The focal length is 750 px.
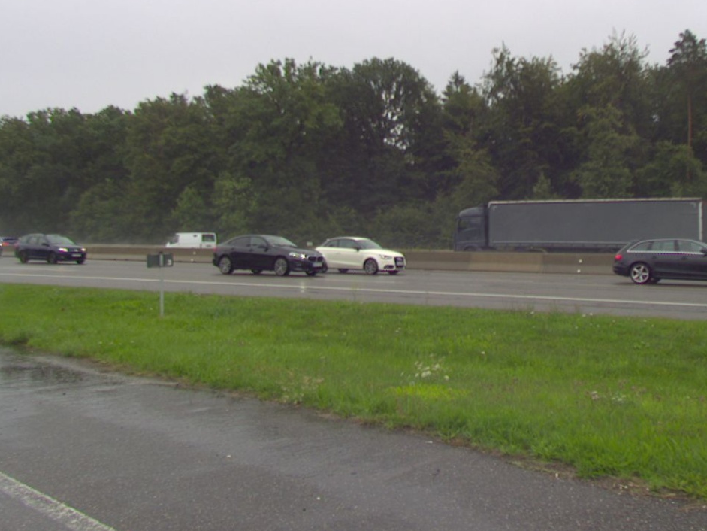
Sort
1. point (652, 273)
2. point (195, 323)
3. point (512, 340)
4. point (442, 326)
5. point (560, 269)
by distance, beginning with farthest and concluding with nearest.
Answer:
1. point (560, 269)
2. point (652, 273)
3. point (195, 323)
4. point (442, 326)
5. point (512, 340)

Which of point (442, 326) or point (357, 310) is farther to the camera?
point (357, 310)

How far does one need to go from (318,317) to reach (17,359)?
450 cm

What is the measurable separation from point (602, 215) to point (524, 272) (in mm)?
15156

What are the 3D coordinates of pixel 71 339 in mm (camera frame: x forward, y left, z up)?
(11725, 4148, -1054)

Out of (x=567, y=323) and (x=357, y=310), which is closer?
(x=567, y=323)

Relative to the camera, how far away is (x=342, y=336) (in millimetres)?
11573

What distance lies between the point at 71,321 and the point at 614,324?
33.4 ft

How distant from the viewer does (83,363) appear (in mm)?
9857

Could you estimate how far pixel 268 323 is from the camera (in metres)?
13.1

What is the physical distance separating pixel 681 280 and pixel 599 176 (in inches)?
2283

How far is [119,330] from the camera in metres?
12.2

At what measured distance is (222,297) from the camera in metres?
15.9

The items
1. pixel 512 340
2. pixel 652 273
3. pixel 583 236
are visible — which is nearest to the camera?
pixel 512 340

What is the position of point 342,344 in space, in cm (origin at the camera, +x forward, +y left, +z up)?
(1104, 13, -111)

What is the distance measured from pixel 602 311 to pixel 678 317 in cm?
164

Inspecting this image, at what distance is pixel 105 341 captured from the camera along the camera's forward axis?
11448 millimetres

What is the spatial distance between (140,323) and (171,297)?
241cm

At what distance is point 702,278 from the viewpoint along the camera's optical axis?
829 inches

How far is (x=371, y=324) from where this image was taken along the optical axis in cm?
1198

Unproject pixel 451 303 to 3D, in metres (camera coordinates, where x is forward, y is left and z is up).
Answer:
(14.11, -1.88, -0.69)

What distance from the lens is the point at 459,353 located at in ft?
32.3

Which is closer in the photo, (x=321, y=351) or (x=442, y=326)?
(x=321, y=351)
